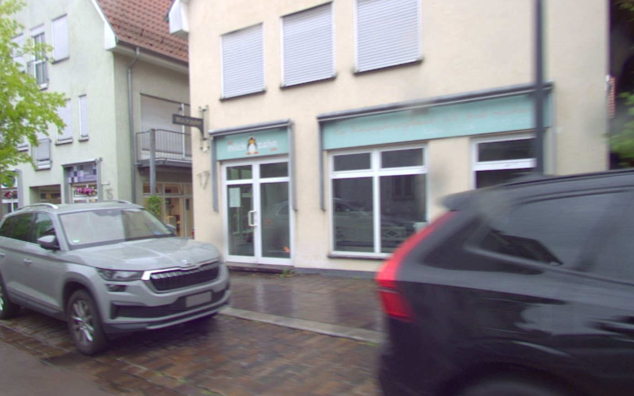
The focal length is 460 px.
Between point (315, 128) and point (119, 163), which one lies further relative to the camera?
point (119, 163)

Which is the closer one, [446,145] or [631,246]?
[631,246]

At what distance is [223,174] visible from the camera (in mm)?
10318

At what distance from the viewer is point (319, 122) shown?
8915 mm

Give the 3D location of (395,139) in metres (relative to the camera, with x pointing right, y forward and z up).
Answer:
(1.36, 8.32, 1.00)

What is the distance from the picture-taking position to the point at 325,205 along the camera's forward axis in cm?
901

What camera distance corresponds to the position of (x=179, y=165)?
1427 centimetres

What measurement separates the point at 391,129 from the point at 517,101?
198 cm

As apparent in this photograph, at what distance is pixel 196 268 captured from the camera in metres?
4.95

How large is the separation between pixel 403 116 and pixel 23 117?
7816mm

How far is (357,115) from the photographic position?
850 cm

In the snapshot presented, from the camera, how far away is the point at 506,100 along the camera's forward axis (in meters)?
7.54

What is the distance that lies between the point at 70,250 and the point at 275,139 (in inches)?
205

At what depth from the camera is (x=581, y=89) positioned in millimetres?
7108

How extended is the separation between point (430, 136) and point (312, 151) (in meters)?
2.29

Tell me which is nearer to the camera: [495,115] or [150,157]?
[495,115]

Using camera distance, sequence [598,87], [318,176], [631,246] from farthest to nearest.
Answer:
1. [318,176]
2. [598,87]
3. [631,246]

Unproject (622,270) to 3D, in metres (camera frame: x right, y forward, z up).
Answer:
(1.23, 1.99, -0.29)

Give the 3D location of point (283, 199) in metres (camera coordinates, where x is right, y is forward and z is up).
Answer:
(-0.90, 12.01, -0.03)

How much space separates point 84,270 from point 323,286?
5160 mm

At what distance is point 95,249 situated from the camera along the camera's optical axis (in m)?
5.03

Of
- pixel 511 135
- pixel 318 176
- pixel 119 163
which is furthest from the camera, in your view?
pixel 119 163

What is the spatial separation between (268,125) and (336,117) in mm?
1456
